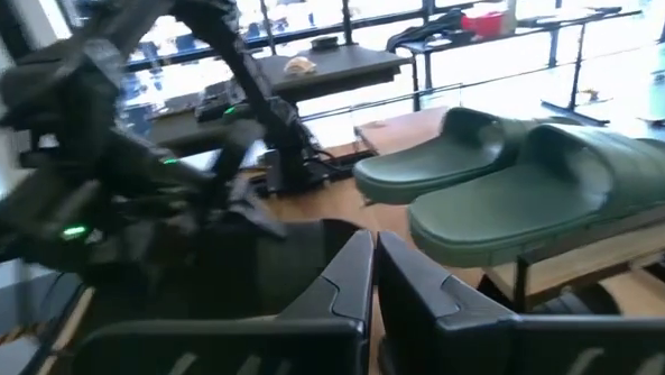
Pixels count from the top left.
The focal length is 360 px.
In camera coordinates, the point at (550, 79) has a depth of 3.545 metres.
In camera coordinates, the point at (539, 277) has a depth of 0.254 metres.
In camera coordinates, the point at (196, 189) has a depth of 0.340 metres.
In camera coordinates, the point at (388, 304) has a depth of 0.086 metres.
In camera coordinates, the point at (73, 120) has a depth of 0.284 metres.
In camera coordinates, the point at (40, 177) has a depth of 0.278 metres.
